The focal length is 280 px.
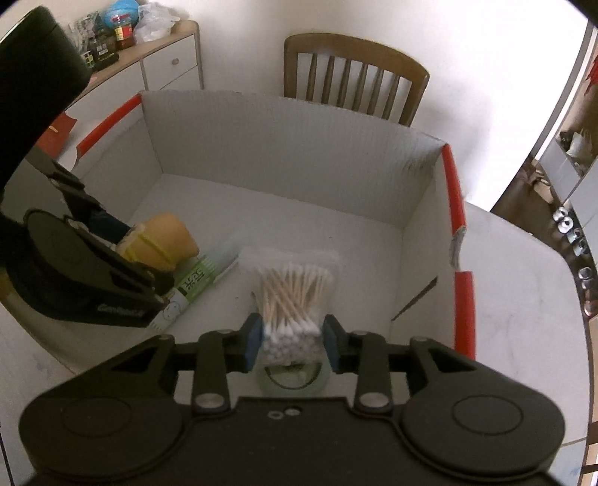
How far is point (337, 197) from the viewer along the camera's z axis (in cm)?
25.3

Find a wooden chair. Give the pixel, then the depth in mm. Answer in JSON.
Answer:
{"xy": [360, 52], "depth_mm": 657}

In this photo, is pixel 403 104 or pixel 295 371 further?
pixel 403 104

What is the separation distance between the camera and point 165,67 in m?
0.656

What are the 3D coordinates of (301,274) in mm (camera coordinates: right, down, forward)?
(6, 12, 168)

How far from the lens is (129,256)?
0.580 ft

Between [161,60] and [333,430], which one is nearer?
[333,430]

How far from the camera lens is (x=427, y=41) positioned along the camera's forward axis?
0.571m

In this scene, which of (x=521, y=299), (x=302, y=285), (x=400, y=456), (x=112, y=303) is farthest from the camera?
(x=521, y=299)

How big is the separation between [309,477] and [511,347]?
271 mm

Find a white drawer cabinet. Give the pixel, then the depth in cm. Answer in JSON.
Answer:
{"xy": [165, 64], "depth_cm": 64.6}

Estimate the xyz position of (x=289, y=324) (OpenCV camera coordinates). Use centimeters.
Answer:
(-0.2, 3.6, 14.0)

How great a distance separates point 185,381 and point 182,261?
0.309ft

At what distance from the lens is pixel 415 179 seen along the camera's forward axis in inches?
8.14

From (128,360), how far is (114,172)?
20.9cm

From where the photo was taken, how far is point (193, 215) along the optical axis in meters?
0.258

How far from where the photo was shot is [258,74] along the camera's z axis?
0.835 m

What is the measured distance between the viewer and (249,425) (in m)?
0.049

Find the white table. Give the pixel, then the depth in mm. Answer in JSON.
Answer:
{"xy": [523, 299], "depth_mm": 226}

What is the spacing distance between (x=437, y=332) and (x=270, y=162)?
19.3 cm
